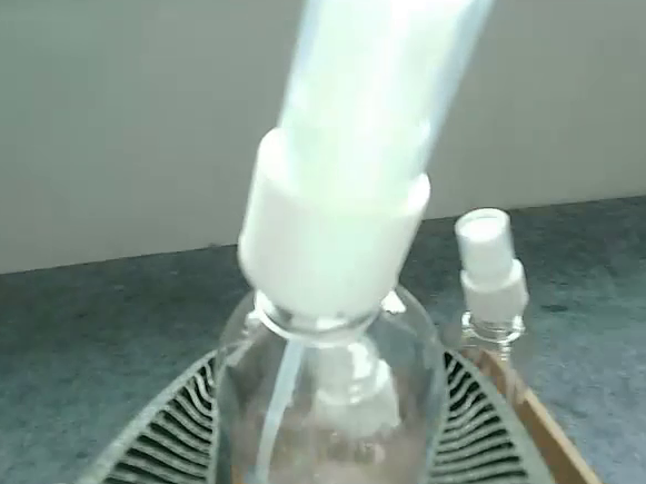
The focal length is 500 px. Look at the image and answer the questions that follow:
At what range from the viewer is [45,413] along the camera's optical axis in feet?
1.003

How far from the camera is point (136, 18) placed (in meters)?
0.335

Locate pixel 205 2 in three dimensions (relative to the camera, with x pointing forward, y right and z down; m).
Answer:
(0.335, -0.077, -0.157)

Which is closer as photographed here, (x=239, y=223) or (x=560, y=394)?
(x=560, y=394)

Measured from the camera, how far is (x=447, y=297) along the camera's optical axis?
1.216 feet

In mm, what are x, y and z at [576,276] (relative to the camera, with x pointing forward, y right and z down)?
(380, 193, 26)

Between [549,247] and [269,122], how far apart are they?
0.249 meters

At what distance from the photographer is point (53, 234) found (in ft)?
1.359

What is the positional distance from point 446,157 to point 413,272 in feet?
0.334

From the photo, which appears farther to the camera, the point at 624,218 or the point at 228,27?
the point at 624,218

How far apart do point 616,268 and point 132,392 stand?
1.180 feet

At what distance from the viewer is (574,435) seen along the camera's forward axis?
0.270 m

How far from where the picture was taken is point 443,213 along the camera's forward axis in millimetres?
452

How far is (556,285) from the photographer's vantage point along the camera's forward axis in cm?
37.3

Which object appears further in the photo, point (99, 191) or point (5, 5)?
point (99, 191)

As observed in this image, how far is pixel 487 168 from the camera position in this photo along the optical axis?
0.430 meters

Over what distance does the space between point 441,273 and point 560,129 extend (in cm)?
15.9

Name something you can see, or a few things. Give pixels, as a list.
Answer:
- clear bottle (330, 420)
